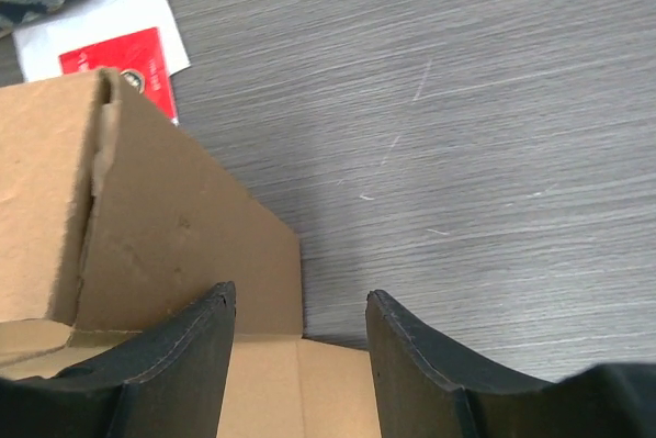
Sliding the box at x=99, y=221 over to the red card at x=135, y=54 would move it in the image in this vertical direction: up.
In terms of distance from the viewer, the box at x=99, y=221 is, compared with the red card at x=135, y=54, closer.
To reach the horizontal middle of the picture, the red card at x=135, y=54 must slide right.
Increasing the gripper's distance from the box at x=99, y=221 requires a lateral move to the right.
